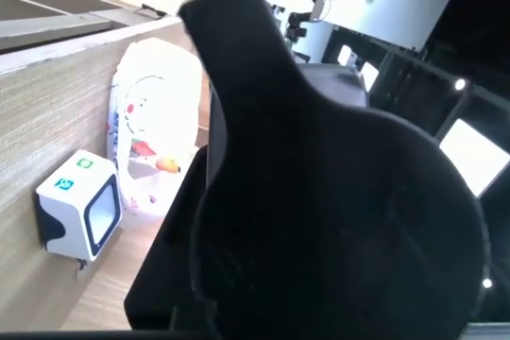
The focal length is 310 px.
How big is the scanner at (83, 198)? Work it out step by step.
True size ≈ 14.6 cm
Edges: (48, 252), (108, 160)
Apparent size = √((108 − 48)² + (252 − 160)²) = 110 px
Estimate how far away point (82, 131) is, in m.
0.412
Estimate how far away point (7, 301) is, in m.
0.367
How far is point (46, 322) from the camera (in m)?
0.520
